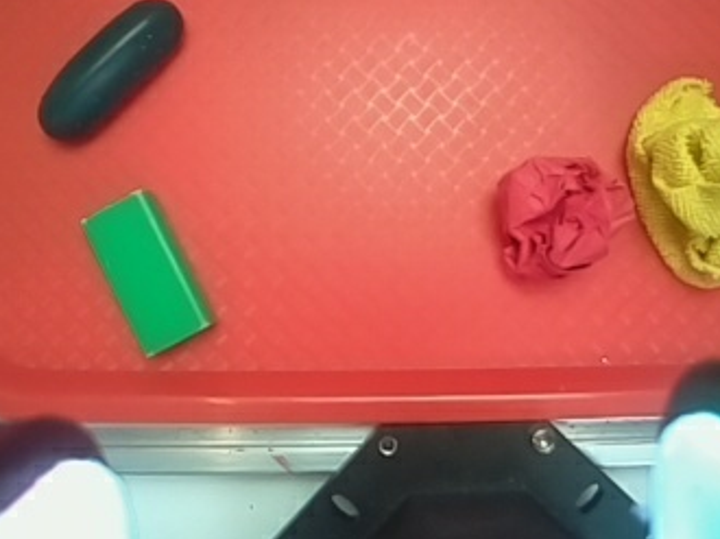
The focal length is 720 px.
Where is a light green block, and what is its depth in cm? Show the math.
Location: (147, 271)
Edges: (112, 203), (183, 344)
Span in pixels = √((183 - 112)² + (344 - 203)²) = 158 px
True span ≈ 6.4 cm
Depth = focal length × true span / span in pixels = 720 × 6.4 / 158 = 29.2 cm
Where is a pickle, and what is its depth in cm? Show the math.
Location: (110, 73)
Edges: (46, 134), (173, 7)
Span in pixels = √((173 - 46)² + (134 - 7)²) = 180 px
True span ≈ 7.4 cm
Depth = focal length × true span / span in pixels = 720 × 7.4 / 180 = 29.6 cm
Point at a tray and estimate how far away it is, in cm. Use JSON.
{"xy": [393, 376], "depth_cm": 29.0}
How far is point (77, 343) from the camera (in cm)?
29.6
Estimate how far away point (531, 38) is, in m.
0.304
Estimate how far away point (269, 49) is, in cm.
30.5
